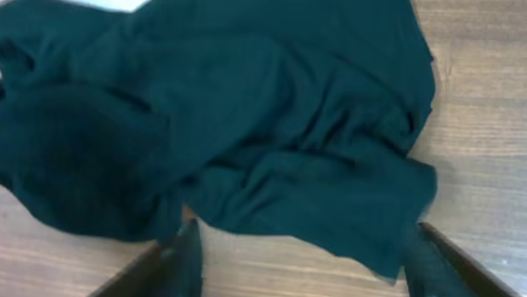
How far off is the cloth at <232, 101> from whoever took this picture (m)? about 0.404 metres
Relative to where the hand is now, is the cloth at <232, 101> left or right? left
